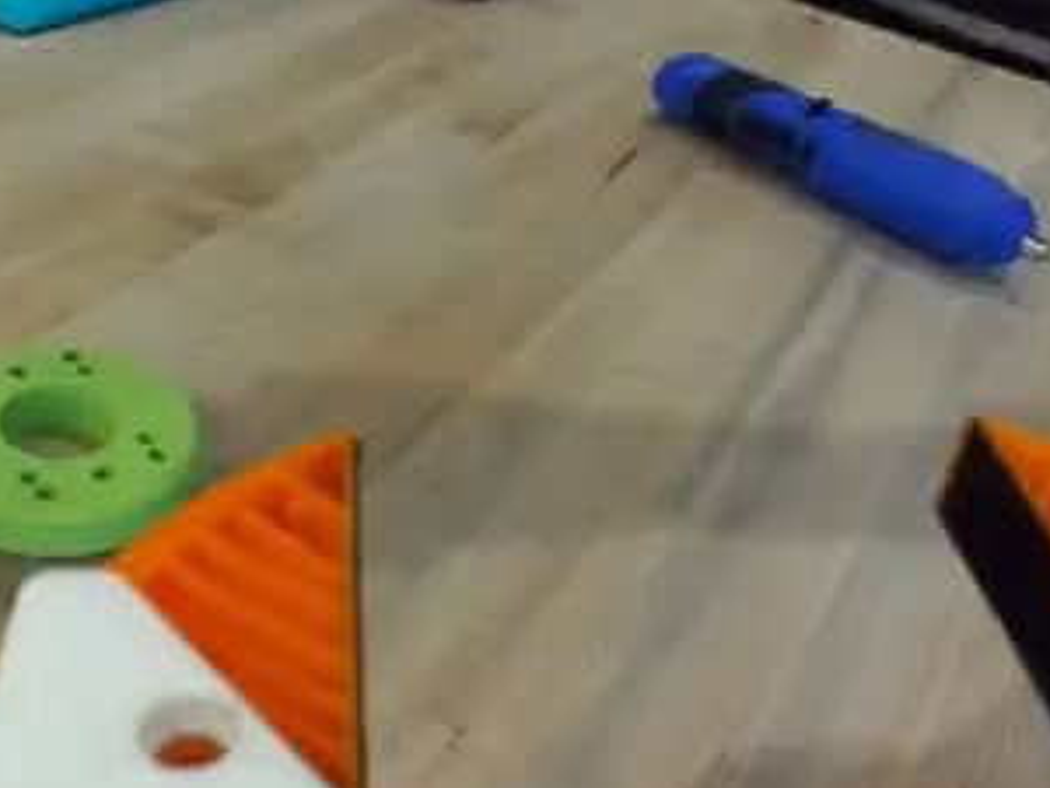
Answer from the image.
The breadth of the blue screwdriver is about 4.4 cm.
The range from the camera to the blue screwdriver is 61.5 cm.
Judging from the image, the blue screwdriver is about 21.2 cm long.
